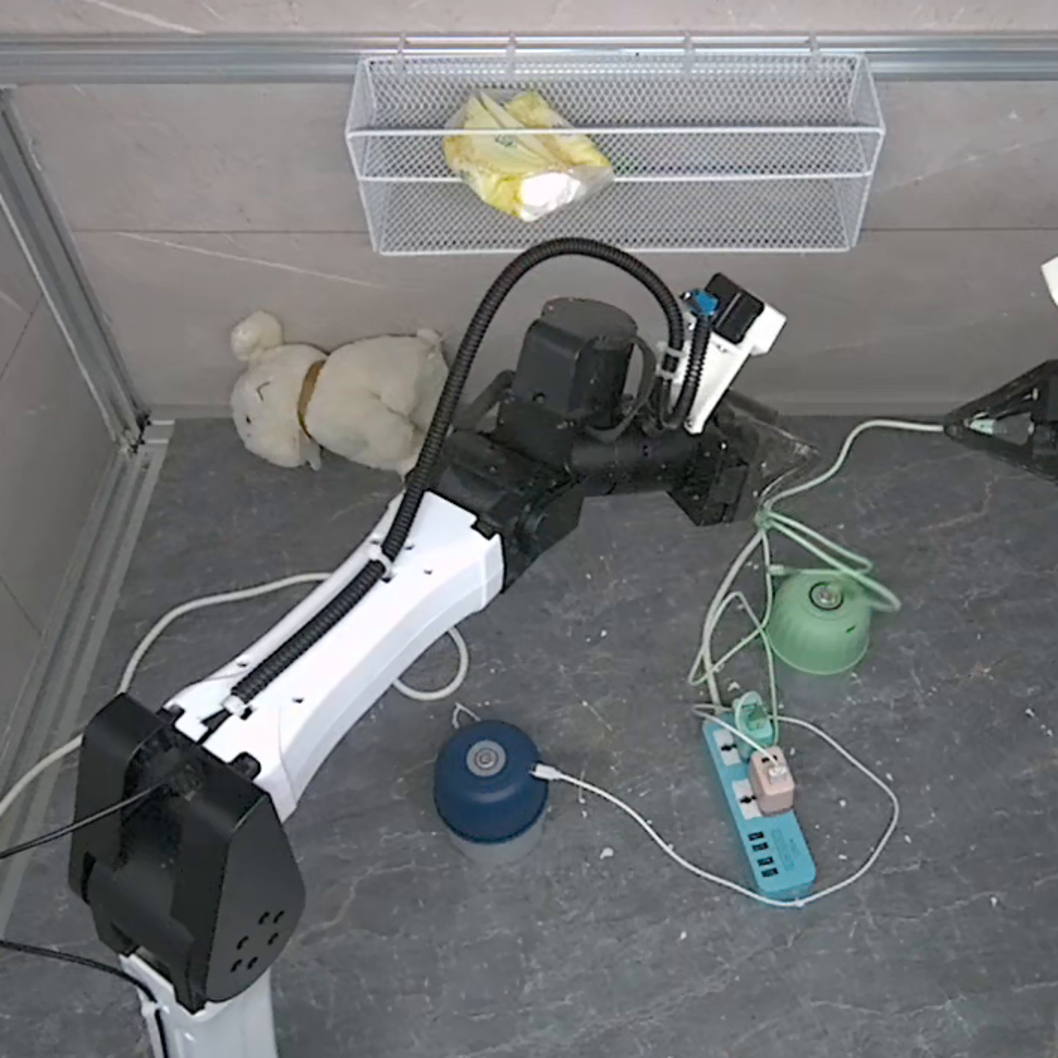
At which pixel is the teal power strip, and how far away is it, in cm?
(777, 859), 87.6 cm
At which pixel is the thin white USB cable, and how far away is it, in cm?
(888, 789), 93.9 cm
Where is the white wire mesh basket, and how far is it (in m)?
(686, 166), 0.906 m
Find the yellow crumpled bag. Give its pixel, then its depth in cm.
(515, 150), 86.6 cm
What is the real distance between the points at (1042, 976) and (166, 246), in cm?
103.0
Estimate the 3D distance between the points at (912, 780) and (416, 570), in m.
0.584
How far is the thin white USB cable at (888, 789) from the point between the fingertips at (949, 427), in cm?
38.5
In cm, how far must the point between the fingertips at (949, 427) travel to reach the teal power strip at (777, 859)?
38.9
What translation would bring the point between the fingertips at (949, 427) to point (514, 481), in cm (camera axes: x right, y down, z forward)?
-26.9, 3.6, -9.7
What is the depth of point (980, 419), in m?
0.676
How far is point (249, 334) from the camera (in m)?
1.141
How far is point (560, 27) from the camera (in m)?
0.930
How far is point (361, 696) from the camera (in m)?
0.531
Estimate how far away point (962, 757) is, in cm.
97.0
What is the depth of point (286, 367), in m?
1.136
